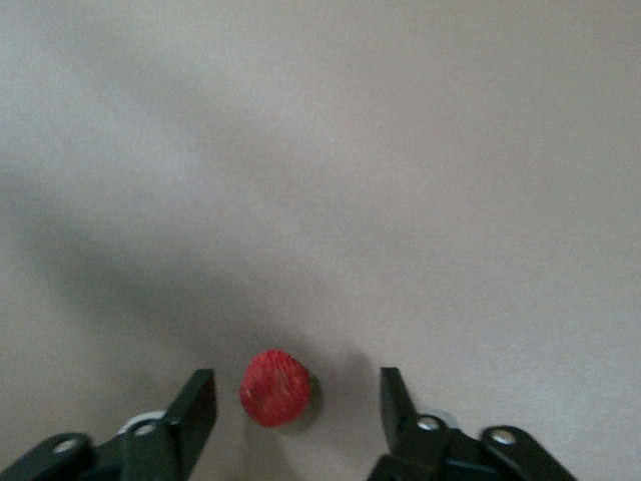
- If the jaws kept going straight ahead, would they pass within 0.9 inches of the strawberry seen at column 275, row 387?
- yes
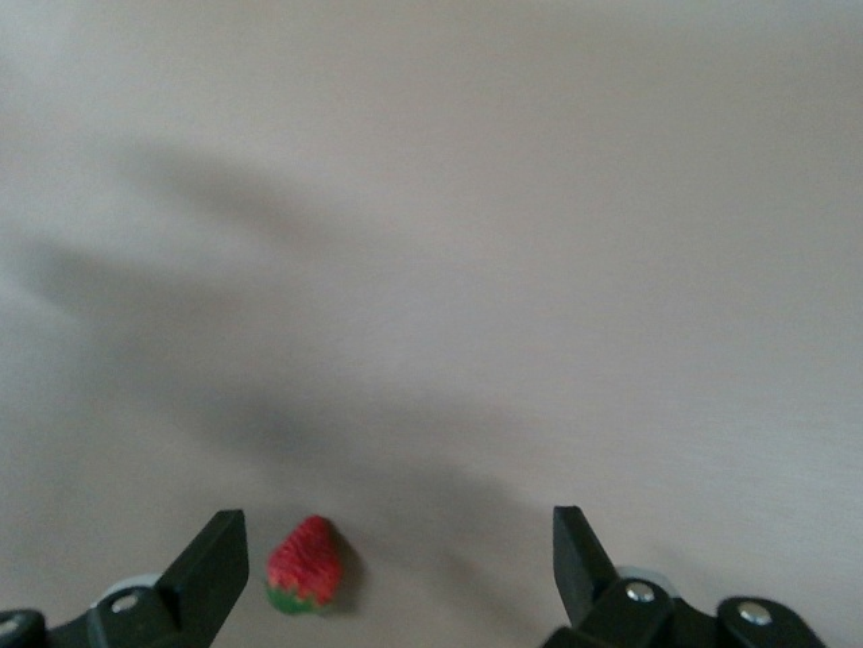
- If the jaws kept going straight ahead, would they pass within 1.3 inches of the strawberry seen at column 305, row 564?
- no
